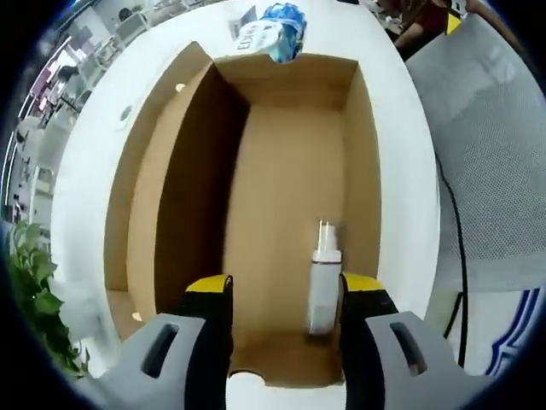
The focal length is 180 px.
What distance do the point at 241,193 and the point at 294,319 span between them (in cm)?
15.5

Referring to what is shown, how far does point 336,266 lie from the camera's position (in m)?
0.152

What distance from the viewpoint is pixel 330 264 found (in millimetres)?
153

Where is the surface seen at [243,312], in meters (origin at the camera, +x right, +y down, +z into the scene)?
(-0.043, 0.129, 0.172)

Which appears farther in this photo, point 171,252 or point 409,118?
point 409,118

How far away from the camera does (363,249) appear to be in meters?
0.119

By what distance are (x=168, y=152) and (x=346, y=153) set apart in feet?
0.587

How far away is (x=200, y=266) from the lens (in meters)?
0.162

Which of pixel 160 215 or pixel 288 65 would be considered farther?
pixel 288 65

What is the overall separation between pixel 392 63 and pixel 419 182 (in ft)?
0.857

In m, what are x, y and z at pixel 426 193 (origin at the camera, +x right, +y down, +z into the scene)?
(0.197, -0.006, 0.188)

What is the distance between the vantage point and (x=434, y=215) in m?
0.181

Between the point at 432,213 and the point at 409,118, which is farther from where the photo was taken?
the point at 409,118

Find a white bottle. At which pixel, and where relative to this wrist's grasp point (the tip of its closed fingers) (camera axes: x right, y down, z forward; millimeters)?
[324, 282], offset (42, 27, 25)

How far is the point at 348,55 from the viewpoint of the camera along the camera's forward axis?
0.244m

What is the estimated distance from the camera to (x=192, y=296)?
0.242ft

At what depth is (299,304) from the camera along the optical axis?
0.560ft

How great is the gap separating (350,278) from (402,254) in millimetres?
136
